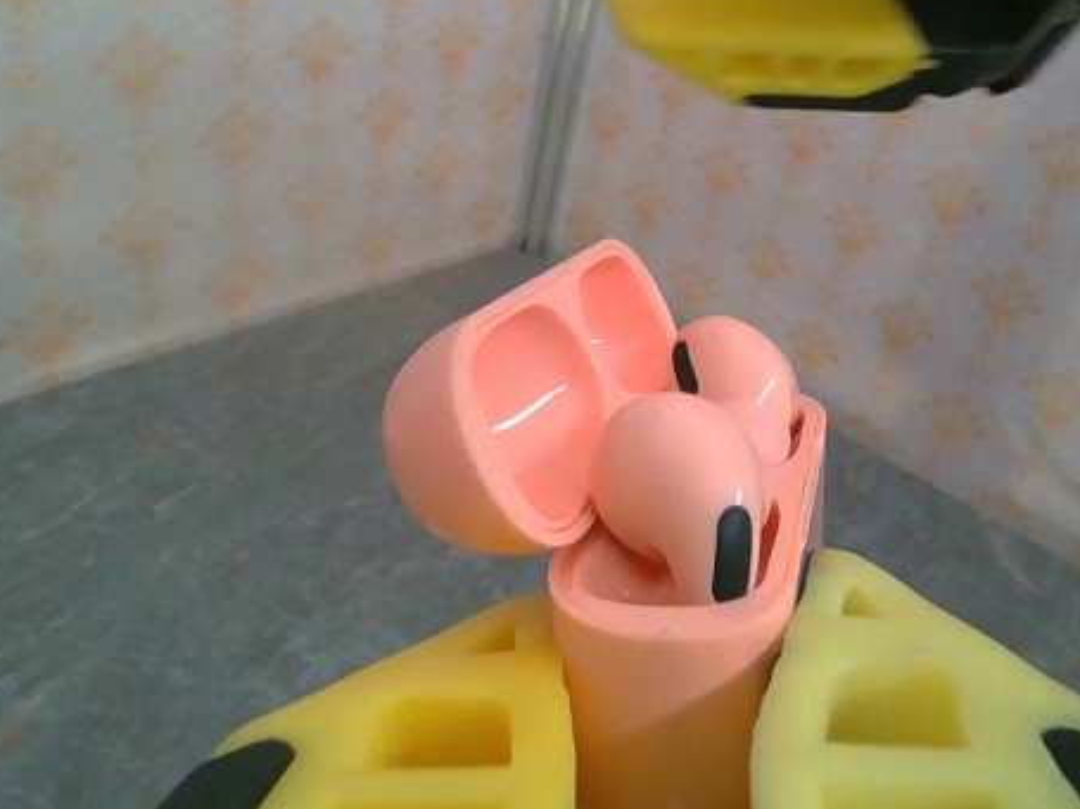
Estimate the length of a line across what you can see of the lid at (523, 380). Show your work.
Physical size ≈ 1.9 cm
Endpoints: (483, 310), (588, 493)
Size in the image = √((588 - 483)² + (493 - 310)²) = 211 px
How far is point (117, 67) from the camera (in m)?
0.612
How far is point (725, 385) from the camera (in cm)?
10.5
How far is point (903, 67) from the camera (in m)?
0.191
